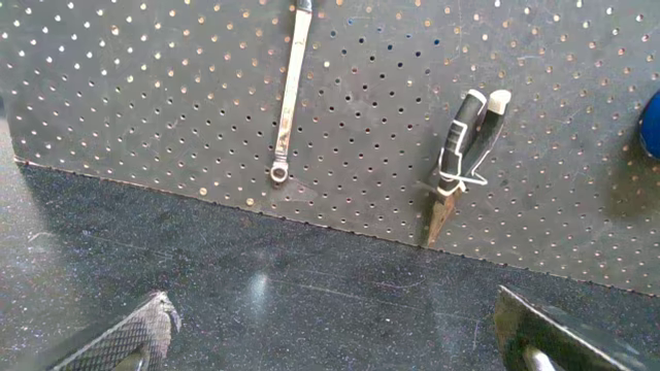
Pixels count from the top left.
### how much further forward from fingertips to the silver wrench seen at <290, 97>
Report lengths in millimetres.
241

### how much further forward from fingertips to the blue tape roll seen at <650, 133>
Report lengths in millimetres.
242

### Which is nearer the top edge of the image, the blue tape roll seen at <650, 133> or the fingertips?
the blue tape roll seen at <650, 133>

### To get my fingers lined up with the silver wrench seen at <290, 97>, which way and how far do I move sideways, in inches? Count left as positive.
+1.8

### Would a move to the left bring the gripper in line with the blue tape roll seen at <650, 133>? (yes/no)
no

